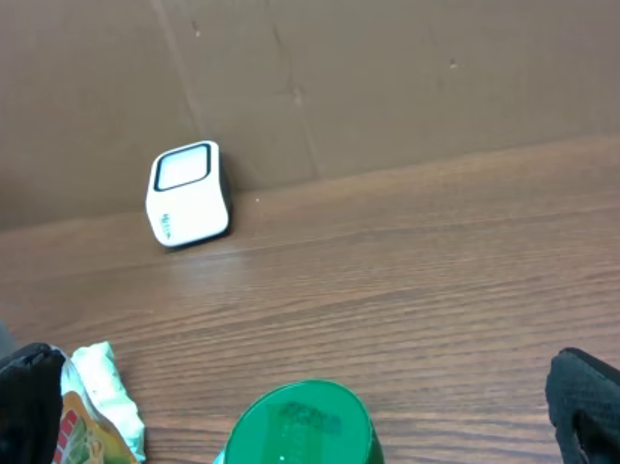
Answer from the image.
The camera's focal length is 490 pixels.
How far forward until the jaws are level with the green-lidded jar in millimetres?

~77 millimetres

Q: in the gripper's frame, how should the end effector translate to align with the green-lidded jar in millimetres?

left by 5 millimetres and down by 108 millimetres

